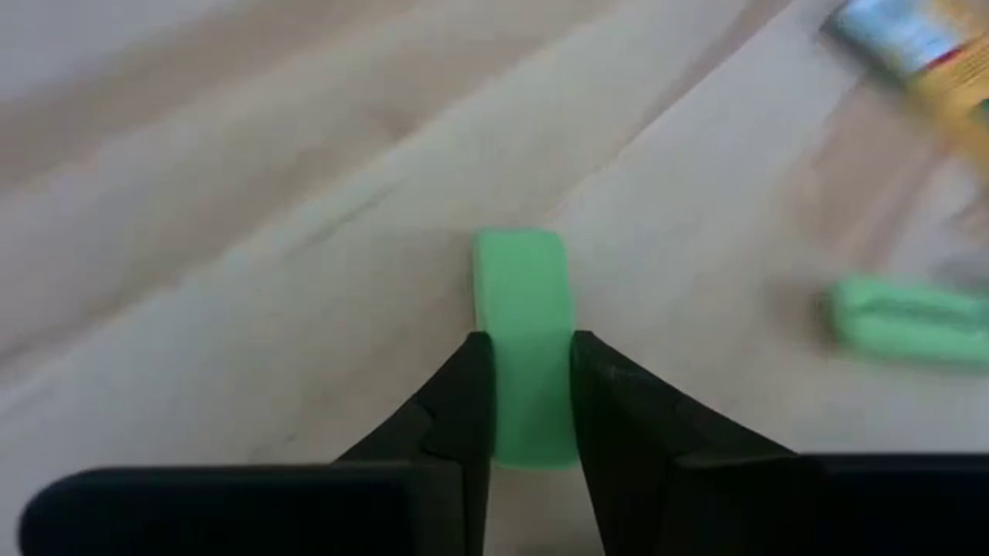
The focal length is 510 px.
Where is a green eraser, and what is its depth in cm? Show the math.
Pixel: (523, 303)
Opposite edges: (523, 231), (528, 469)
Apparent size = sqrt((528 - 523)^2 + (469 - 231)^2) = 238 px
Physical size ≈ 5.6 cm
Distance = focal length * physical size / apparent size = 510 * 5.6 / 238 = 12.0 cm
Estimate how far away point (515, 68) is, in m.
0.17
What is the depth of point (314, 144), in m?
0.14
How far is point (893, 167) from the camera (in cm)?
18.3
